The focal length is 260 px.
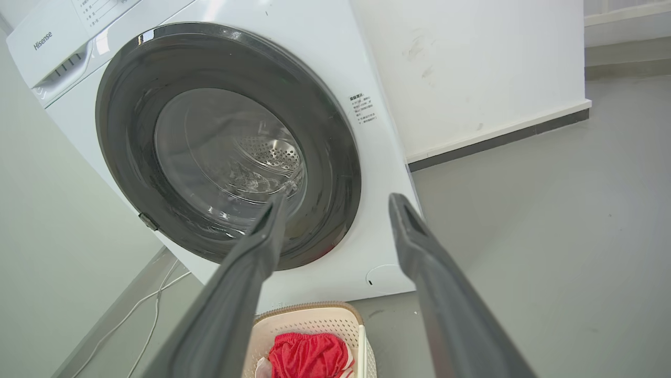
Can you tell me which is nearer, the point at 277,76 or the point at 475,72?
the point at 277,76

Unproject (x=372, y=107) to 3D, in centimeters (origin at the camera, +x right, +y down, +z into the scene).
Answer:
(6.2, -12.3, 40.2)

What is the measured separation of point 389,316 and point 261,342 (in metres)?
0.32

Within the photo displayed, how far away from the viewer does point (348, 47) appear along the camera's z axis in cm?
36.1

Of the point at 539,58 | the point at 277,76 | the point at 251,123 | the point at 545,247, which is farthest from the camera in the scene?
the point at 539,58

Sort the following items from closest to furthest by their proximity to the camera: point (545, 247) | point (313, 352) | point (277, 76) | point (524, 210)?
point (277, 76) < point (313, 352) < point (545, 247) < point (524, 210)

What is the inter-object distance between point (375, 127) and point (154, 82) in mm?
356

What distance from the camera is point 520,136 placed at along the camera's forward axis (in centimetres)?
99.3

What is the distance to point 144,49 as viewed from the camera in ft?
1.17

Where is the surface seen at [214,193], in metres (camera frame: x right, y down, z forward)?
(-0.274, 0.016, 0.599)

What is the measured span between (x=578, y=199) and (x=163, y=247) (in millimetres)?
1791

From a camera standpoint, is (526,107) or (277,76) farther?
(526,107)

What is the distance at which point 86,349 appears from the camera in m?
1.05

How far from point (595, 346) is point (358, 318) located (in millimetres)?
435

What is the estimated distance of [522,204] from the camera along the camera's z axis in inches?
29.90

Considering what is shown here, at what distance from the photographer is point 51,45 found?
1.361 ft

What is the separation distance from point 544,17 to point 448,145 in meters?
0.49

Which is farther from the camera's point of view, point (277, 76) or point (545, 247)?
point (545, 247)

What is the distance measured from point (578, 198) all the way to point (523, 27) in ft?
1.85

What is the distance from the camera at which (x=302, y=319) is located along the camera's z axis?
60.5 cm

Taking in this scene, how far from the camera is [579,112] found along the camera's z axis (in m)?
0.92

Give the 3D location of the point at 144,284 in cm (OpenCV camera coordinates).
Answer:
(-95.6, 49.7, 129.4)

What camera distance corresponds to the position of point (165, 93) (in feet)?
1.38
